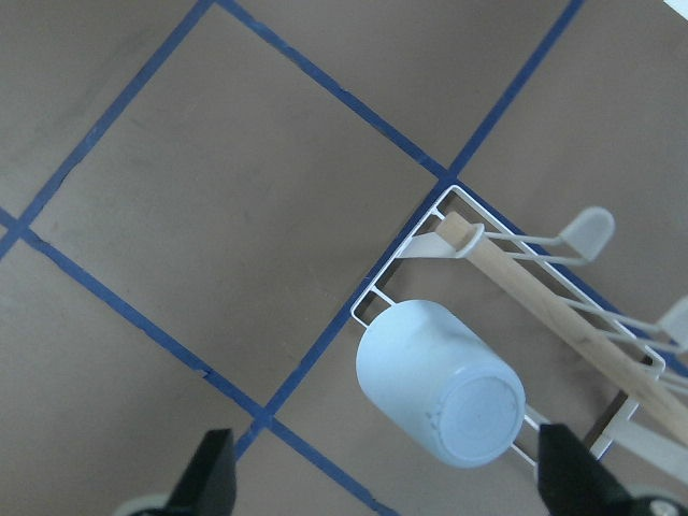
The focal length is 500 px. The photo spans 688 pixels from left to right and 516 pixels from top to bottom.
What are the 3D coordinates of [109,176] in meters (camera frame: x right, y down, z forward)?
(-0.185, -0.060, 0.382)

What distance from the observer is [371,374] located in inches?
11.49

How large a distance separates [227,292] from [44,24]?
0.824 feet

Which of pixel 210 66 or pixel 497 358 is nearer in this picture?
pixel 497 358

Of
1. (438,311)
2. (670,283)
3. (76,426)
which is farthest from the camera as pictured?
(670,283)

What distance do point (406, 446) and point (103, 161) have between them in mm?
324

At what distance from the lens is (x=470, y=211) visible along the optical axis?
400mm

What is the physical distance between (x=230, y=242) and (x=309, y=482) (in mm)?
197

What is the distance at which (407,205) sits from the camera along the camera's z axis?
1.309ft

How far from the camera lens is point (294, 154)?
0.393m

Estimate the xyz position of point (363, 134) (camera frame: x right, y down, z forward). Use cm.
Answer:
(1.1, -9.6, 39.8)

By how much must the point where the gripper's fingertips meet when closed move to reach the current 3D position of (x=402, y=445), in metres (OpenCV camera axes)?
(0.031, 0.091, 0.234)

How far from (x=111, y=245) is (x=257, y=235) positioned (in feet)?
0.365

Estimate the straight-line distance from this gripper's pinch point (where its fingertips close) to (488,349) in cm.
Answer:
12.1

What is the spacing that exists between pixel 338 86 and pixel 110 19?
18.4 cm

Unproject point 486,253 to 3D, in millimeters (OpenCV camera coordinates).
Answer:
(61, -1, 222)

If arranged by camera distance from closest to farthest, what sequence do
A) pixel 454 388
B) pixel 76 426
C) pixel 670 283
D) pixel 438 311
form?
1. pixel 454 388
2. pixel 438 311
3. pixel 76 426
4. pixel 670 283

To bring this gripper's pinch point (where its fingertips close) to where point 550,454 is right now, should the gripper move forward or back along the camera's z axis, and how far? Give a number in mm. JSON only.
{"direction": "back", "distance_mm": 23}

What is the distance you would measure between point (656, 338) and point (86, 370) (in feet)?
1.491

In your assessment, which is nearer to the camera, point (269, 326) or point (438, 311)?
point (438, 311)

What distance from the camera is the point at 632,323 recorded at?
40.7 cm

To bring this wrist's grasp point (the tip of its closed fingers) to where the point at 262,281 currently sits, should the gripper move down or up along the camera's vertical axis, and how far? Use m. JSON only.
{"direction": "up", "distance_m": 0.040}

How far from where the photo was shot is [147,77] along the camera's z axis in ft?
1.267

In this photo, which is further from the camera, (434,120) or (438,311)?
(434,120)

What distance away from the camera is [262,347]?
38.8cm

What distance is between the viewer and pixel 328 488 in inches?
15.28

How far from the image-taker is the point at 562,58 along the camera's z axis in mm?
411
